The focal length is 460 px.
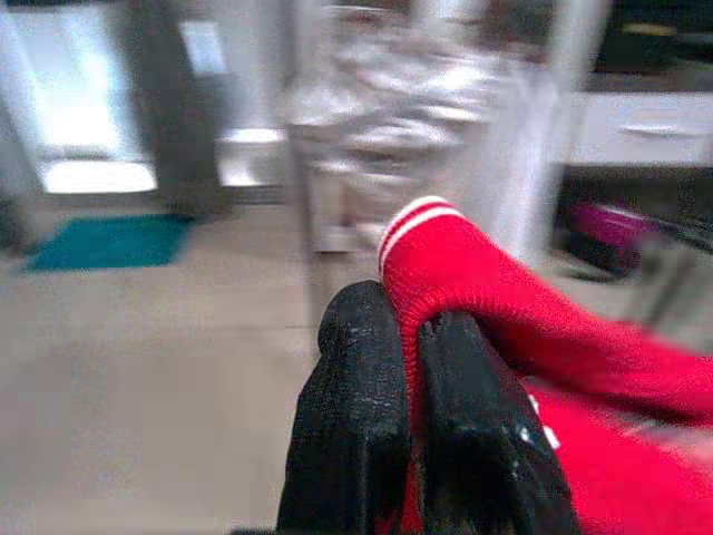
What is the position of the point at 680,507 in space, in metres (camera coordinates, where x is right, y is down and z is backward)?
(0.051, 0.039, -0.073)

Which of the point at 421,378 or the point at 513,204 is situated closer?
the point at 421,378

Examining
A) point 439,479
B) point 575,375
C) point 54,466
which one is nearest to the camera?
point 439,479

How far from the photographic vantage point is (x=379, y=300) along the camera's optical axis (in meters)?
0.077

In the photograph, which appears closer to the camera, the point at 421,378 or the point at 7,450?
the point at 421,378

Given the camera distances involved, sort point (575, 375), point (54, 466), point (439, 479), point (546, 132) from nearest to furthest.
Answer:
point (439, 479), point (575, 375), point (546, 132), point (54, 466)

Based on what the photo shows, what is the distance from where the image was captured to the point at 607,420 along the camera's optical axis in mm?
87

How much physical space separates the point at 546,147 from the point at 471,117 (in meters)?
0.107

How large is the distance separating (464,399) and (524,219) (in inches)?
22.60

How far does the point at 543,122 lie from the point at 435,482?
57.7 centimetres

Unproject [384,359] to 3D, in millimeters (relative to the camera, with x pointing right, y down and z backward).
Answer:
(3, 13, -66)

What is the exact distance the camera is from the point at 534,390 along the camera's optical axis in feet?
0.286

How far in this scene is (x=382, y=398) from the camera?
0.061 meters

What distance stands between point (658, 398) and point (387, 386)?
0.060 metres

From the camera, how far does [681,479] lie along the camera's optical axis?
7.9 centimetres

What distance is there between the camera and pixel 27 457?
877 millimetres

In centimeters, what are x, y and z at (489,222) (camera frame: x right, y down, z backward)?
(18.0, -6.3, -64.4)

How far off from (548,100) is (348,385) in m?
0.577

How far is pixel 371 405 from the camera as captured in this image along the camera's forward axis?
60 mm

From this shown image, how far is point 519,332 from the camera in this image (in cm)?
8.2

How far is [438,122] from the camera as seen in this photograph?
0.534 m

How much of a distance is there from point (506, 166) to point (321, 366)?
0.597 metres

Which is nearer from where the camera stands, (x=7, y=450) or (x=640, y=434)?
(x=640, y=434)
